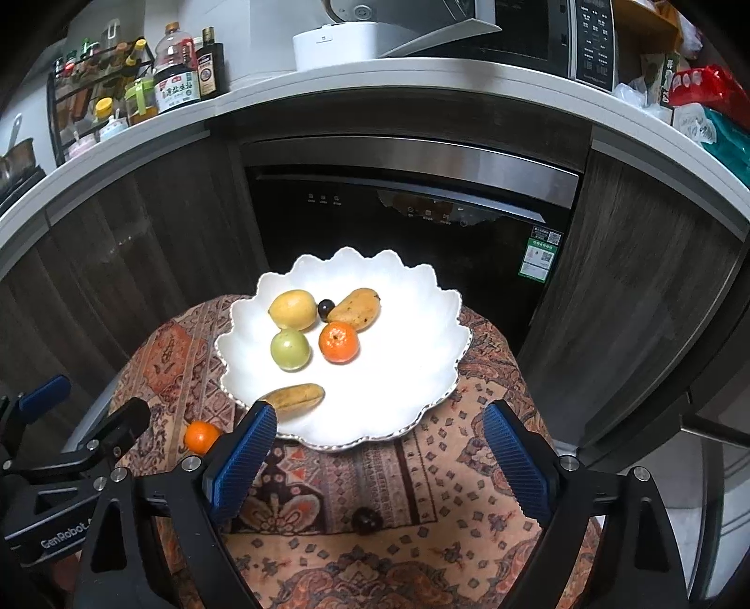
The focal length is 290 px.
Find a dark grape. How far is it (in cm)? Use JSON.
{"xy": [325, 307], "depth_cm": 37.9}
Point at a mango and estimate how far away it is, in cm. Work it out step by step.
Position in the image: (358, 307)
Opposite edges: (344, 298), (370, 325)
Span in pixels = √((370 − 344)² + (325 − 298)²) = 37 px
Real span ≈ 4.9 cm
Distance from the camera = focal length × real span ÷ span in pixels = 290 × 4.9 ÷ 37 = 38.4 cm
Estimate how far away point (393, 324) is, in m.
0.382
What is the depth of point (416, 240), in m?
0.448
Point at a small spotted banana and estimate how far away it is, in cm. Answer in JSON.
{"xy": [296, 397], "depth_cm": 26.7}
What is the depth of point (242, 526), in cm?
21.1
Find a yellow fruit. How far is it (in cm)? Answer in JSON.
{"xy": [293, 310], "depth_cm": 35.1}
